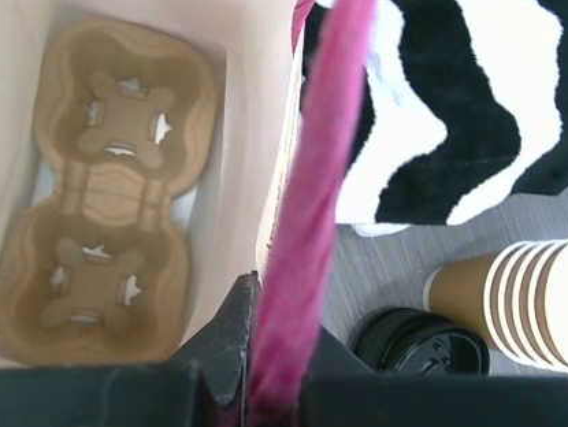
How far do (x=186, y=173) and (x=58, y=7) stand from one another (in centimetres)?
11.1

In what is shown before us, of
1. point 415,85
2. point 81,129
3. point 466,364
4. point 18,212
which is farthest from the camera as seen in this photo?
point 466,364

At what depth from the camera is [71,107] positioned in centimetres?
30.6

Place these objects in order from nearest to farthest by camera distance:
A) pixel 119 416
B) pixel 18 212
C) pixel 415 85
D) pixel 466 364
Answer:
1. pixel 119 416
2. pixel 18 212
3. pixel 415 85
4. pixel 466 364

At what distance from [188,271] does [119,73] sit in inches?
4.97

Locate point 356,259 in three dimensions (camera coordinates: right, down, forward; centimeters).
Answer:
(5.9, 3.7, 43.5)

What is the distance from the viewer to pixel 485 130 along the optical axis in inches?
13.63

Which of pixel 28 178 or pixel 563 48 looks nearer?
pixel 28 178

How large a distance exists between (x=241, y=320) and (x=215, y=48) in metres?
0.244

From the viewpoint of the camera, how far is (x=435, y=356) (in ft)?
1.287

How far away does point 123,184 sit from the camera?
12.33 inches

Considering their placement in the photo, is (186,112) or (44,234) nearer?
(44,234)

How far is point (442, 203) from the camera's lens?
0.366 meters

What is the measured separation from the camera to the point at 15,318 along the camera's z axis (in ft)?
0.914

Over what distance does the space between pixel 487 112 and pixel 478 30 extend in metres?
0.051

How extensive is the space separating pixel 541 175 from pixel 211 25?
244 mm

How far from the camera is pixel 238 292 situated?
0.128 meters

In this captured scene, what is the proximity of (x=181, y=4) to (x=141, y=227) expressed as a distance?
0.415ft

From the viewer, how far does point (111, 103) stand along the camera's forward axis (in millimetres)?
321

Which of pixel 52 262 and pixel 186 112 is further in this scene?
pixel 186 112

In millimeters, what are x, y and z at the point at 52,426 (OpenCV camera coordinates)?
(-14, 13, 32)

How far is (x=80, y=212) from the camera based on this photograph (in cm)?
30.5

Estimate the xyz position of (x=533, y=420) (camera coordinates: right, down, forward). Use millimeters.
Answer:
(16, 13, 33)
